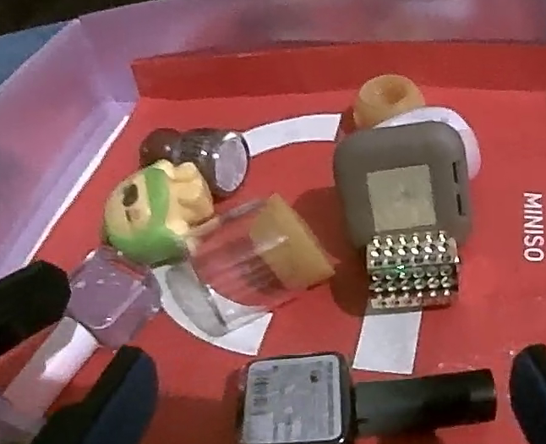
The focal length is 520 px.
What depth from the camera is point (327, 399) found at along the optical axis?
5.59 inches

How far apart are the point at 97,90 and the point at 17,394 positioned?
0.216m

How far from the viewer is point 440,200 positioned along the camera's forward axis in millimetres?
175

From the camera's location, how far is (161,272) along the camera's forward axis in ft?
0.726

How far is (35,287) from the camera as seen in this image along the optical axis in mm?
132

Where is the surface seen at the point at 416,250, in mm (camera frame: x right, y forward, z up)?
(46, 163, -9)

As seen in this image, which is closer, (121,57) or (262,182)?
(262,182)

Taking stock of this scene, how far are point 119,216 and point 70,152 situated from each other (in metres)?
0.123

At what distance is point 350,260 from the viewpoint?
202 millimetres

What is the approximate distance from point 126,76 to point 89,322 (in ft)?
0.612

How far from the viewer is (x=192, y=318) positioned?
0.201m

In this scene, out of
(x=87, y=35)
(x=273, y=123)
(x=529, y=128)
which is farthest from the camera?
(x=87, y=35)

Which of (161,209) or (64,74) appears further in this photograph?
(64,74)

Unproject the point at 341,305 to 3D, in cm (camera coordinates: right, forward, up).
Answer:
(2.5, 18.9, -3.1)

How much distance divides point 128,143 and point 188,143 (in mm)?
80

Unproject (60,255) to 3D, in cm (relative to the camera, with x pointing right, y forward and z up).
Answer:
(-10.8, 24.6, -1.7)

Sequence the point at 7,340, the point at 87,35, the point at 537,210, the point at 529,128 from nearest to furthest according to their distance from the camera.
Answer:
the point at 7,340 → the point at 537,210 → the point at 529,128 → the point at 87,35

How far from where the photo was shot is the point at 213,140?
0.762ft

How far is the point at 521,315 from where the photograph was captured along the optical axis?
0.532 feet

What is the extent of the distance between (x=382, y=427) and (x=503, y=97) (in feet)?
0.580

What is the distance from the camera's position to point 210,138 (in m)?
0.233

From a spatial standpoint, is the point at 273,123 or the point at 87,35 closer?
the point at 273,123

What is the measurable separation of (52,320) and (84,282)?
62 mm
